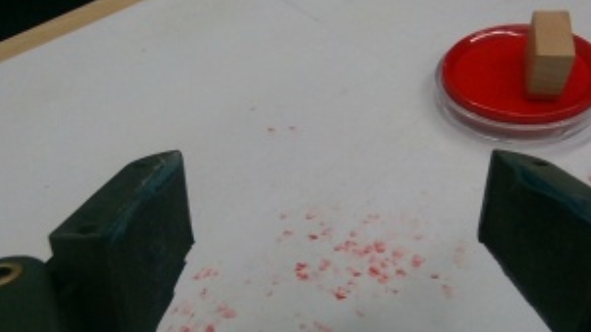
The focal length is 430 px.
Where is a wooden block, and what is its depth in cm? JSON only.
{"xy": [550, 52], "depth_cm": 17.7}
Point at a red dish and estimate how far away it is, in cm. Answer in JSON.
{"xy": [489, 74], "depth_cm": 21.3}
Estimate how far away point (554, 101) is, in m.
0.193
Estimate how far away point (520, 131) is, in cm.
19.2
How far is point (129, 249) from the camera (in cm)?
7.7
